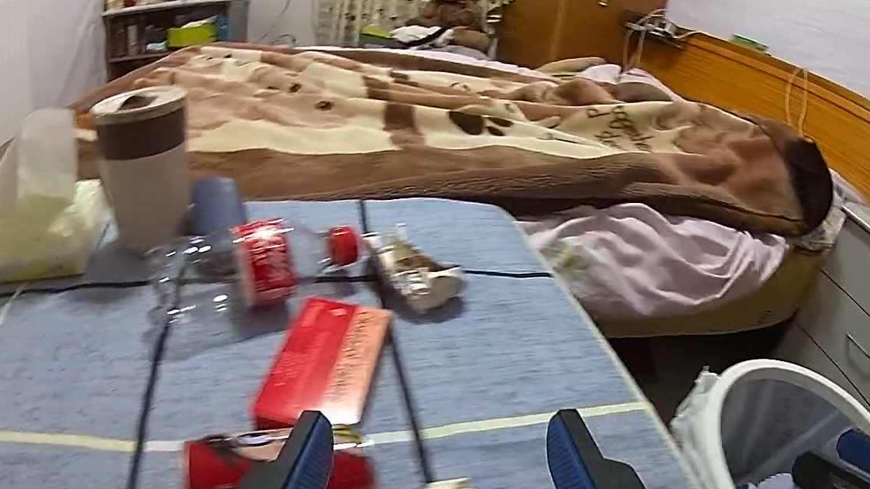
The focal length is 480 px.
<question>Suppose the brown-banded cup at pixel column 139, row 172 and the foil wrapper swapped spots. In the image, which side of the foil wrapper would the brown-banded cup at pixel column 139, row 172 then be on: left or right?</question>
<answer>right</answer>
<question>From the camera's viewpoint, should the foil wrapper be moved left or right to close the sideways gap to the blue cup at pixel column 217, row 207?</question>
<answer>left</answer>
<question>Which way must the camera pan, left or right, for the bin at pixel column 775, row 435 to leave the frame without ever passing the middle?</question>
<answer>left</answer>
